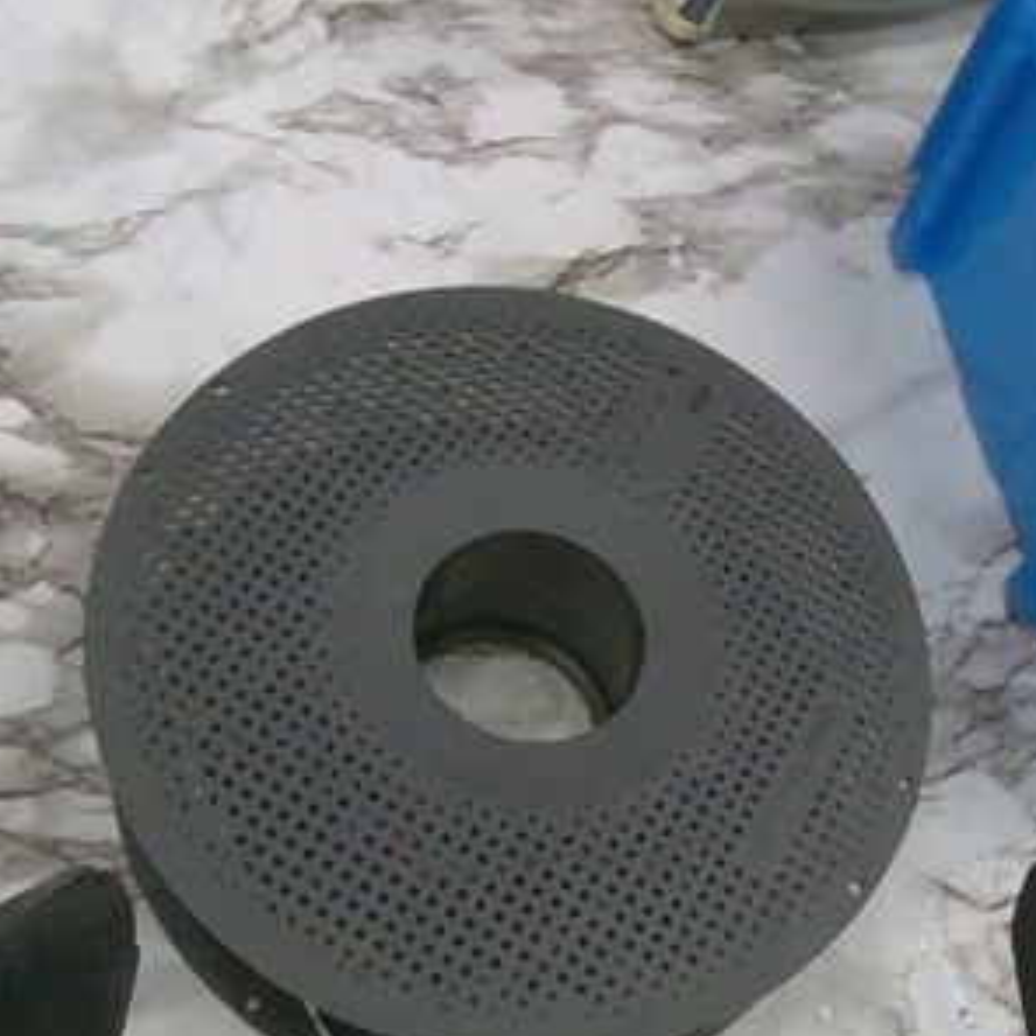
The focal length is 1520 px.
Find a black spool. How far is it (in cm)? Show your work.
Position in the image: (348, 764)
Edge pixels: (114, 793), (910, 585)
Span in the image = sqrt((910 - 114)**2 + (793 - 585)**2) = 823 px
True span ~ 19.5 cm
Depth = focal length * true span / span in the image = 1520 * 19.5 / 823 = 36.0 cm
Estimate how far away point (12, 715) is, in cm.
38.6
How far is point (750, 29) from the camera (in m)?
0.546
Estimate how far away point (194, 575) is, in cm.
34.1
